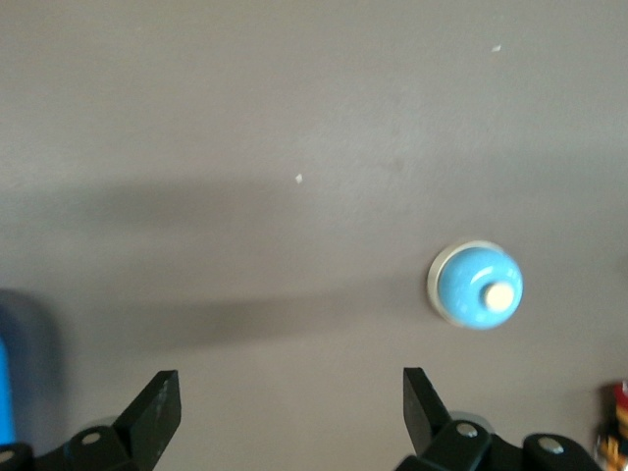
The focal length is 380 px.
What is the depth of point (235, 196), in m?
0.26
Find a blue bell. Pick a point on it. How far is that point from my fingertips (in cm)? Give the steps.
Where the fingertips would meet: pixel (291, 375), depth: about 16.4 cm
Blue bell: pixel (475, 286), depth: about 25.4 cm
Forward = object depth - fingertip depth = 25.4 - 16.4 = 9.0 cm
Right of the fingertips: about 11.8 cm
Down from the fingertips: about -2.7 cm
Straight-line distance = sqrt(forward^2 + right^2 + down^2) = sqrt(9.0^2 + 11.8^2 + (-2.7)^2) = 15.1 cm
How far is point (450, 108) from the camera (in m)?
0.27
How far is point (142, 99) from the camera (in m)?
0.24
